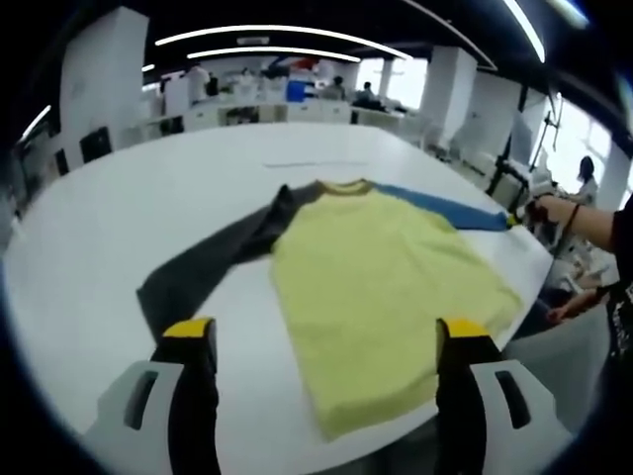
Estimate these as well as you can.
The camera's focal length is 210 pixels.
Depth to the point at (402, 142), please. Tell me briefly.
The point at (402, 142) sits 94.7 cm from the camera.
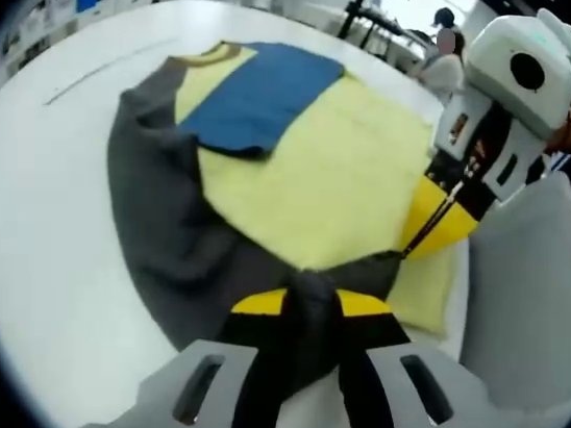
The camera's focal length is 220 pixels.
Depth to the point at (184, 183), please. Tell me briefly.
The point at (184, 183) sits 13.5 cm from the camera.
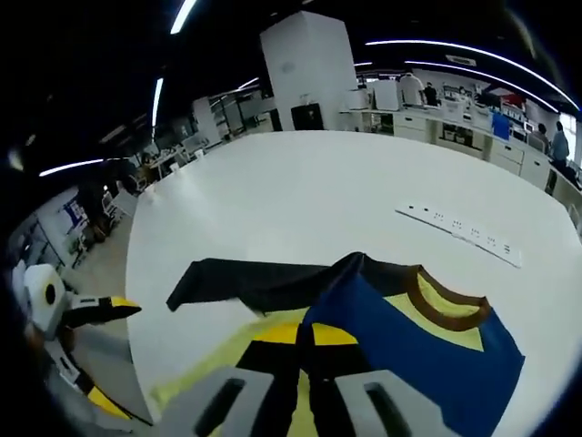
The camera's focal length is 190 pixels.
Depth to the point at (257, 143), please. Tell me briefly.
The point at (257, 143) sits 115.3 cm from the camera.
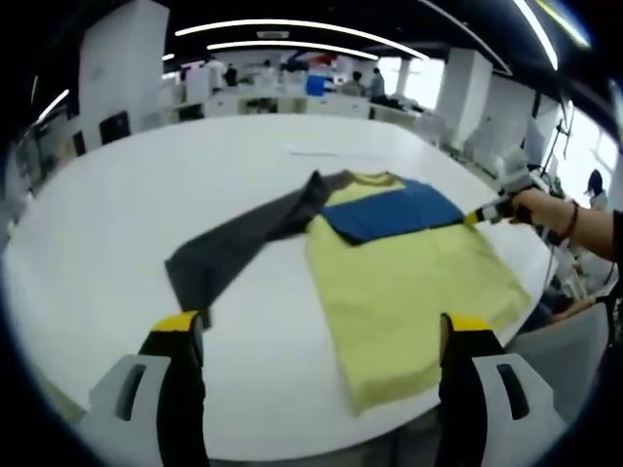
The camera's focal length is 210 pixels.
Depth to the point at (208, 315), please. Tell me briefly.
The point at (208, 315) sits 18.0 cm from the camera.
